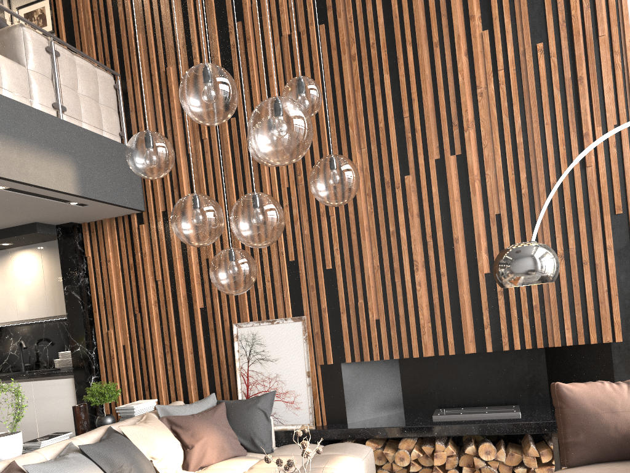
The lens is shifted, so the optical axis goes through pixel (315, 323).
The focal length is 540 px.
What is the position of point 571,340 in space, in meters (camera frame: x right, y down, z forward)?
(1.99, 0.13, 4.16)

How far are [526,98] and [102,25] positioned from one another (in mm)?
4096

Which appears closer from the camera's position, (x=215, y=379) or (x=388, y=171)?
(x=388, y=171)

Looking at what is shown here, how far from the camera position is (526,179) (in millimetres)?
4214

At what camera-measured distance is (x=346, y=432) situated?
460cm

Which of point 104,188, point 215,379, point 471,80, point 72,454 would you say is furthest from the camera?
point 215,379

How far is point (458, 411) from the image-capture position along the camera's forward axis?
469 centimetres

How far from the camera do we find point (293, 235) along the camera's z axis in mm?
4841

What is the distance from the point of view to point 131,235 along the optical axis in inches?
212

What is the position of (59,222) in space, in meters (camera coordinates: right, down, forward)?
(-2.54, -1.02, 5.36)

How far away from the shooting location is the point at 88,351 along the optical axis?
548 centimetres

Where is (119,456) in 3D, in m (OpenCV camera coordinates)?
(-1.26, 0.85, 3.47)

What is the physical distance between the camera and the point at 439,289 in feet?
14.7

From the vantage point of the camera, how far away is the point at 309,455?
2.46 meters

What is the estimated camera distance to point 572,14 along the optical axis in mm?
4014

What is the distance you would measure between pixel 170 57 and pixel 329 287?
2.69 m

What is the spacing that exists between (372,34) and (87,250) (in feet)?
11.2

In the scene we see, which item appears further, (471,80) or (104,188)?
(104,188)

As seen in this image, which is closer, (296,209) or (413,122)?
(413,122)

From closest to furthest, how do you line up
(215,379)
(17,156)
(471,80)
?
(17,156), (471,80), (215,379)

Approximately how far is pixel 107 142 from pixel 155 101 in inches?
26.6

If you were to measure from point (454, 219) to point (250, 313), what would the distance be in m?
1.99

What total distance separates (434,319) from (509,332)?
60cm
